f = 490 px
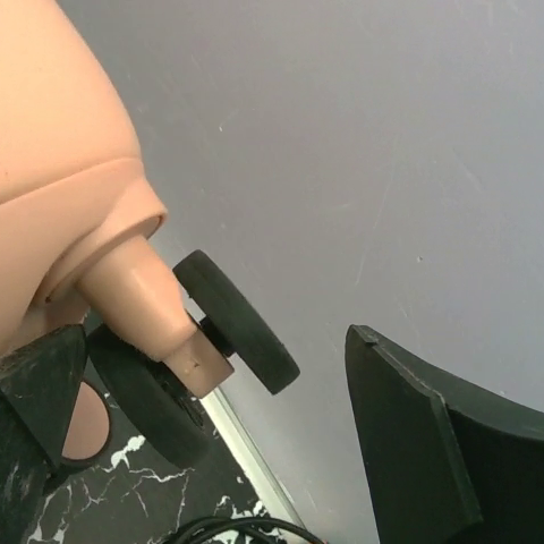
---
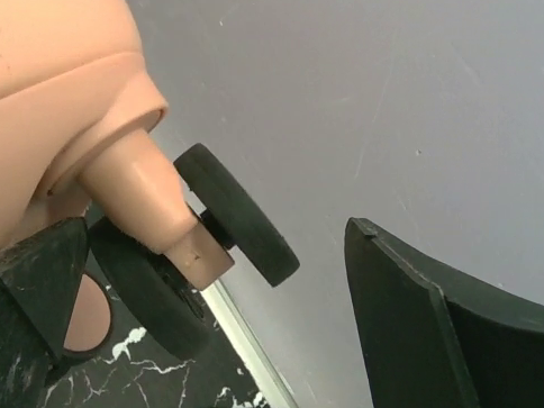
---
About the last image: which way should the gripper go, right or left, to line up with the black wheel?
left

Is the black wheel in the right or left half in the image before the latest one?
left

